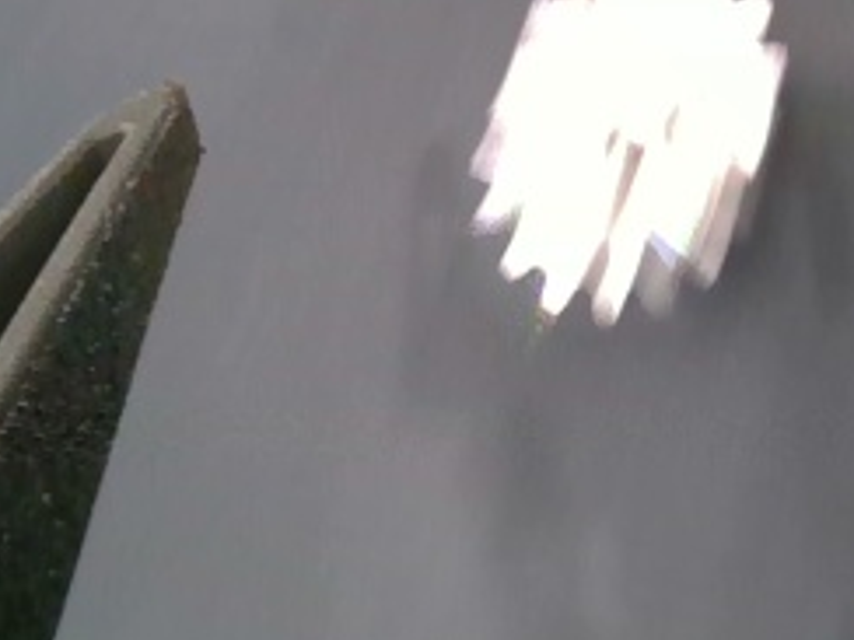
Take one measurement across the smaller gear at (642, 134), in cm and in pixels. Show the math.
True size ≈ 5.1 cm
Edges: (504, 83), (754, 176)
Size in the image = √((754 − 504)² + (176 − 83)²) = 267 px
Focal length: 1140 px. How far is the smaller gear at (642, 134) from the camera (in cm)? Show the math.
Depth = focal length × true size ÷ size in the image = 1140 × 5.1 ÷ 267 = 21.8 cm
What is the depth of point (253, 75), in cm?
24.3
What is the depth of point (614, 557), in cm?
24.1
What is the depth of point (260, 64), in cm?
24.2
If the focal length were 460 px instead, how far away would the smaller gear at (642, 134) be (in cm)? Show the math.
Depth = focal length × true size ÷ size in the image = 460 × 5.1 ÷ 267 = 8.8 cm
